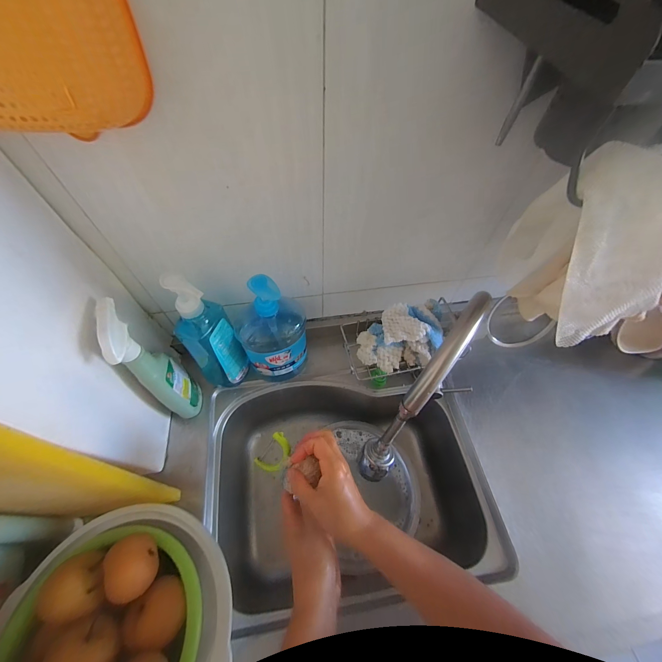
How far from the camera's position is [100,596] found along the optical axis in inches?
12.62

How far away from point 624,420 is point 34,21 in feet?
3.142

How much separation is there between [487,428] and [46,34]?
2.424 feet

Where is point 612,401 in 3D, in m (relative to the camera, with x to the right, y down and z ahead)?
(0.586, 0.148, 0.601)

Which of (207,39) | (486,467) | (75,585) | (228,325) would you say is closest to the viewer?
(207,39)

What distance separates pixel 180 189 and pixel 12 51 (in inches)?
6.91

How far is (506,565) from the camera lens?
18.58 inches

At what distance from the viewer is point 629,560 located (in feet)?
1.556

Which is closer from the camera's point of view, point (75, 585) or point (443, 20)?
point (443, 20)

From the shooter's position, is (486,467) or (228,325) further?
(486,467)

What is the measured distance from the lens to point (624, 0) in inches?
5.94

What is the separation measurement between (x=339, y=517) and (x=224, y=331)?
0.322 m

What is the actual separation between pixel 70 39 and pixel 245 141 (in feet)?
0.495

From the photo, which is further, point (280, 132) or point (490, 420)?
point (490, 420)

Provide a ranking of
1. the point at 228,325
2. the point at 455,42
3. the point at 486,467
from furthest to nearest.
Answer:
the point at 486,467 > the point at 228,325 > the point at 455,42

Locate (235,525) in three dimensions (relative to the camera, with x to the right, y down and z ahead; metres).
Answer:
(-0.202, 0.414, 0.614)

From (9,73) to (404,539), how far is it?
523 mm

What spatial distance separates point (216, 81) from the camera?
27.5 cm

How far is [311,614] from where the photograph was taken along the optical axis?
0.296m

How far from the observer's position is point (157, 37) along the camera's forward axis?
9.69 inches

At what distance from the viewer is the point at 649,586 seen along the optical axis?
45.7cm

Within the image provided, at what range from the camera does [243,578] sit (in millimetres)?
579

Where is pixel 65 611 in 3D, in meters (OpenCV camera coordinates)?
(-0.283, 0.300, 0.309)
